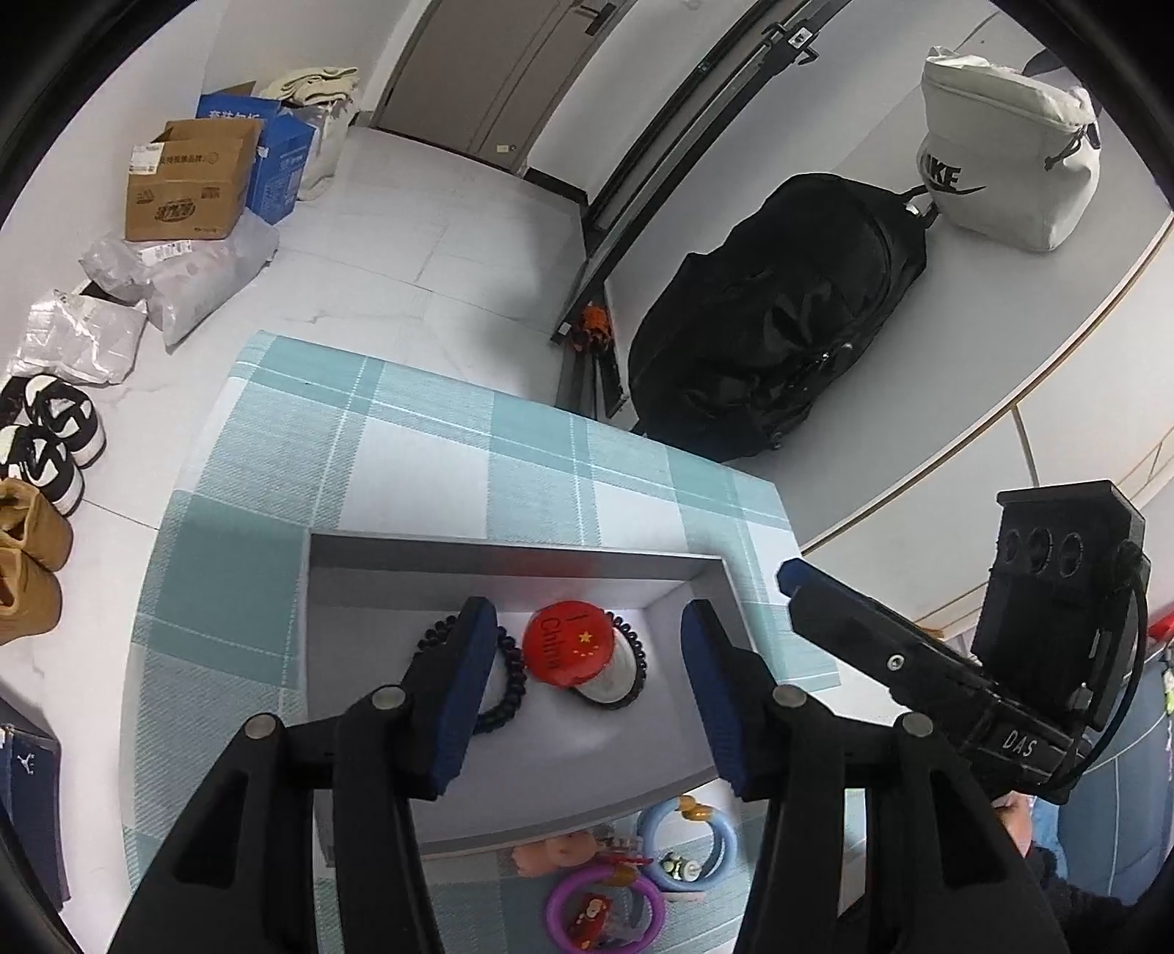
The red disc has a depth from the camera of 8 inches.
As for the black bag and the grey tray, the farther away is the black bag.
